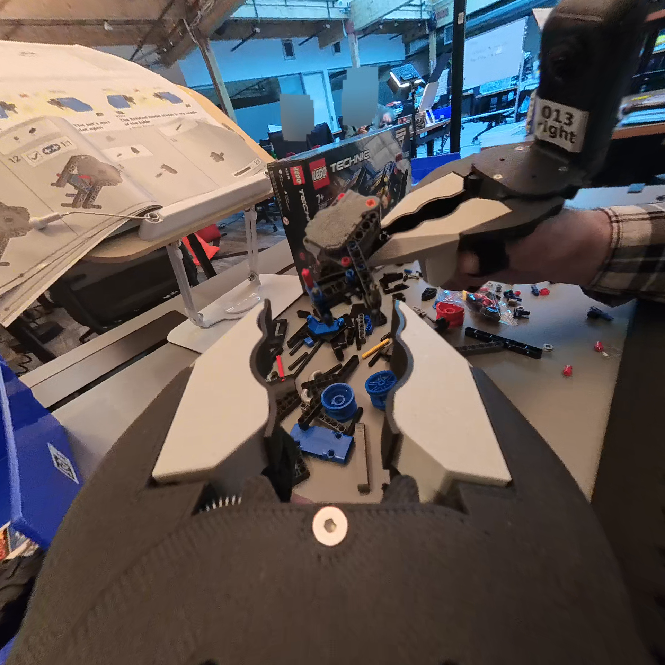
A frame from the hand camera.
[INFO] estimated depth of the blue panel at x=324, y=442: 23.2 cm.
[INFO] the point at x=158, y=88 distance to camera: 41.4 cm.
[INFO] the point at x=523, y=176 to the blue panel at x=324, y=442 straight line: 25.0 cm.
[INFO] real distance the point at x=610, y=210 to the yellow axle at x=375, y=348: 23.8 cm.
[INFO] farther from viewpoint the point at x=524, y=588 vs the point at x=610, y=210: The point at x=610, y=210.
